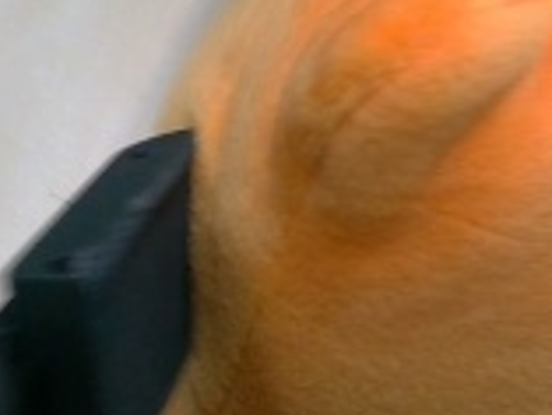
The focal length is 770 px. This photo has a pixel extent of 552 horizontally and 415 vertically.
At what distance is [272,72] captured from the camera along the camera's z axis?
3.41 inches

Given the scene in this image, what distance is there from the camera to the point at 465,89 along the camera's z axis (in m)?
0.070

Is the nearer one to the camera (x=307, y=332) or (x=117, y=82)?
(x=307, y=332)

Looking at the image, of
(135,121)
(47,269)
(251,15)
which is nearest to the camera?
(47,269)

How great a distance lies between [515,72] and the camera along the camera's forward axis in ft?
0.232

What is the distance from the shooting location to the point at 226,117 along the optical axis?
9.3 centimetres

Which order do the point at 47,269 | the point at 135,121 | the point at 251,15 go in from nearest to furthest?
the point at 47,269, the point at 251,15, the point at 135,121

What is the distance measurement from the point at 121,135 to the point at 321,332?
0.534 feet

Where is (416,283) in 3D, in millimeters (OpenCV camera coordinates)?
(14, 7, 76)

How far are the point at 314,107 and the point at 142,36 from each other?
0.189 meters

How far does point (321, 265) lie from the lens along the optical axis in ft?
0.263

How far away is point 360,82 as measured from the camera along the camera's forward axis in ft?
0.239

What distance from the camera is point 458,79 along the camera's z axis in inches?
2.74

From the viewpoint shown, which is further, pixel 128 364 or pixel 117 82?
pixel 117 82

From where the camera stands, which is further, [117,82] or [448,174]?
[117,82]

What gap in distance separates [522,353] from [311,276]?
23mm

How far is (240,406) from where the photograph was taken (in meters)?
0.089

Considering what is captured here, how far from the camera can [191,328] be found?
0.093m

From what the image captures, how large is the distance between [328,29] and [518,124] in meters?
0.023

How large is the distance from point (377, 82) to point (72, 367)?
37 millimetres

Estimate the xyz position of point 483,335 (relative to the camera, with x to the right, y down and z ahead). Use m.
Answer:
(0.021, 0.013, 0.076)

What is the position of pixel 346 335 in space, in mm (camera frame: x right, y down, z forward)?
(7, 13, 80)
